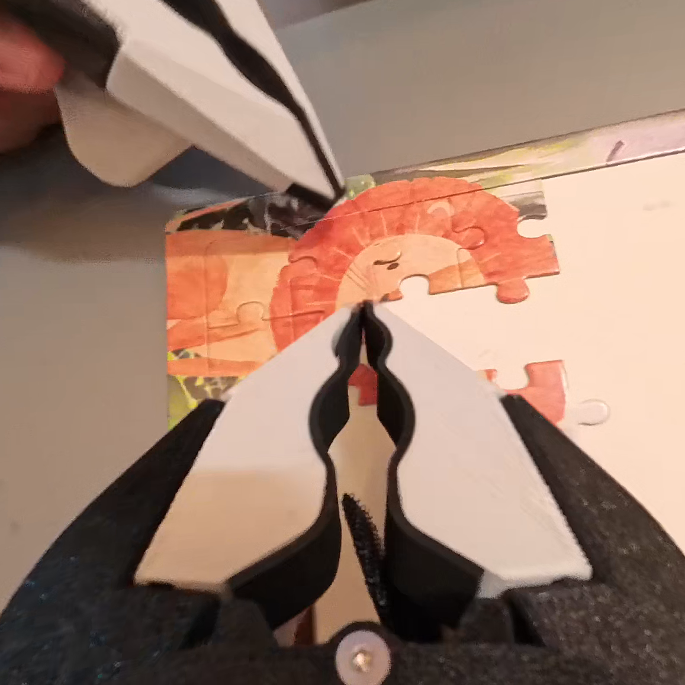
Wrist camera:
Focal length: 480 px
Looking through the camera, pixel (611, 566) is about 62 mm away.
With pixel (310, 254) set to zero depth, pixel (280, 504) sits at -100 mm.
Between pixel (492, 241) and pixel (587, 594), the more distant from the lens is pixel (492, 241).
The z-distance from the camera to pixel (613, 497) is 71 mm.
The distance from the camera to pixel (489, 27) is 179 mm.
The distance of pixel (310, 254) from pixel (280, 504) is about 115 mm.
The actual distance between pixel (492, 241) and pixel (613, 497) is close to 105 mm.
